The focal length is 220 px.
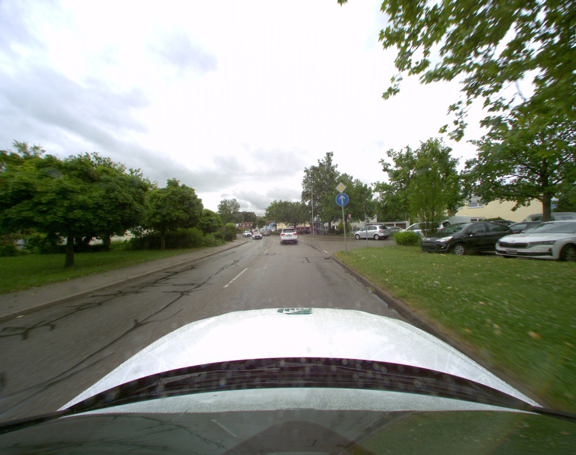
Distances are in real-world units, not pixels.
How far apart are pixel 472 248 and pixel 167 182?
61.6 feet

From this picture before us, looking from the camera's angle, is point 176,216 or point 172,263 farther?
point 176,216

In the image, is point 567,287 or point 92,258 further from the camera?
point 92,258

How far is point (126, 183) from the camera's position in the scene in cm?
1014

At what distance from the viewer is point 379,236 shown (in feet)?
75.1

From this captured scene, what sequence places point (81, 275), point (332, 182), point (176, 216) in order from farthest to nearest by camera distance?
point (332, 182), point (176, 216), point (81, 275)

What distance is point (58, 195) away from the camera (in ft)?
26.0

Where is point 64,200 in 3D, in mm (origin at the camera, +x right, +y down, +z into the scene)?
(-8460, -933, 8005)

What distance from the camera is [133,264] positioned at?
10.3 m

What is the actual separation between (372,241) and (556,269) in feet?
56.0

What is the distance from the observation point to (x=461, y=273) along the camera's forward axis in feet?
16.7

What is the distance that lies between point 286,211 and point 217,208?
86.9 feet

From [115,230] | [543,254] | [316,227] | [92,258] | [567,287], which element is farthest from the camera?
[316,227]

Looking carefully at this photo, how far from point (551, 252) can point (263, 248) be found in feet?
50.3

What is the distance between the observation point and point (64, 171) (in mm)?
8542

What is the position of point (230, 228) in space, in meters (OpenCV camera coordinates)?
(-11.02, 0.32, 38.55)

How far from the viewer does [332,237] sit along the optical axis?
2955cm

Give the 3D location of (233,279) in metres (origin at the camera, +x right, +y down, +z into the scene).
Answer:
(-1.87, 1.66, 6.85)

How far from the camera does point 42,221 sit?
779 cm

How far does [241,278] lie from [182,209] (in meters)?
11.2

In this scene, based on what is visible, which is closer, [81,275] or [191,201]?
[81,275]

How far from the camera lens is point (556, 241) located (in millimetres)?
6701

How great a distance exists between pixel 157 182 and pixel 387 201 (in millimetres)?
23956
